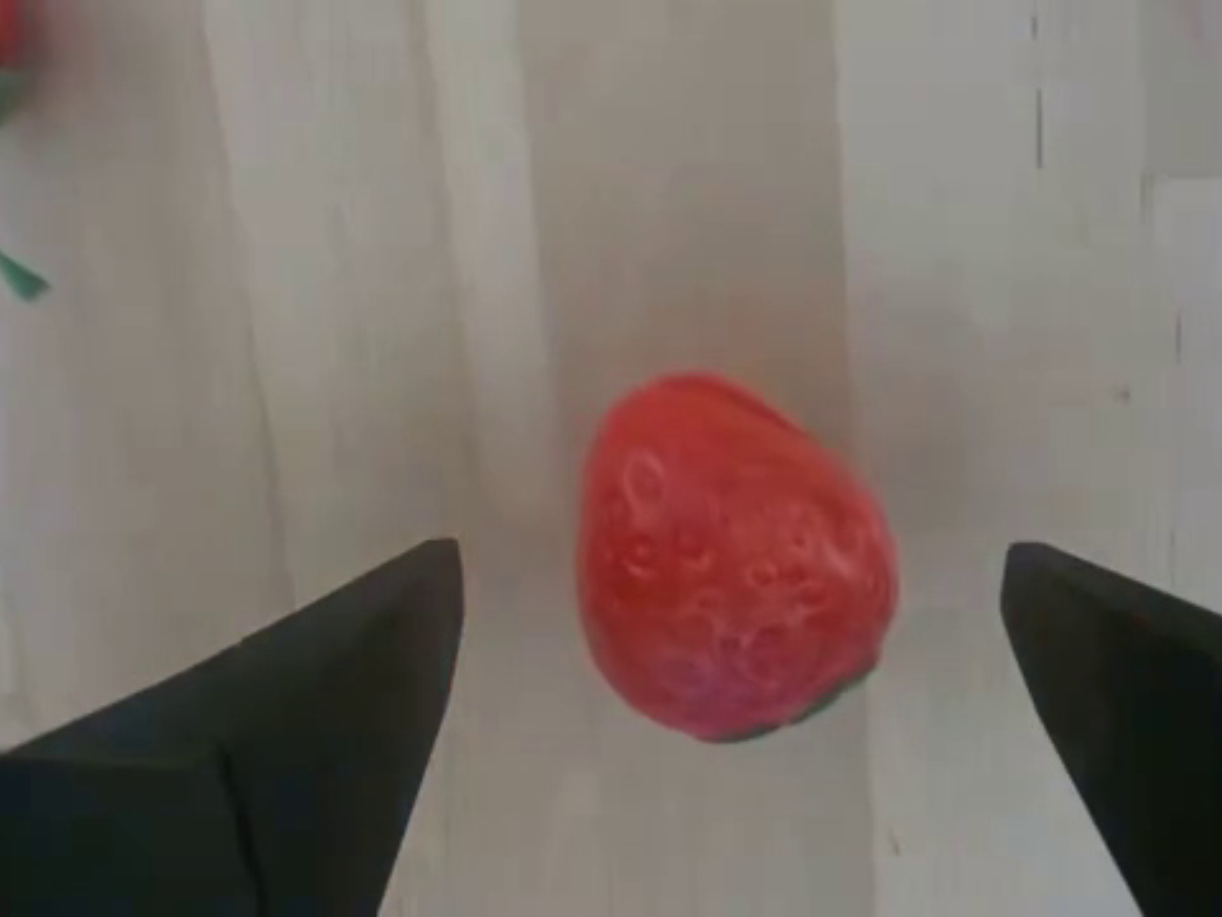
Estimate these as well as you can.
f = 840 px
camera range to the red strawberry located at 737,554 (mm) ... 96
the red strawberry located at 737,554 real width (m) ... 0.04
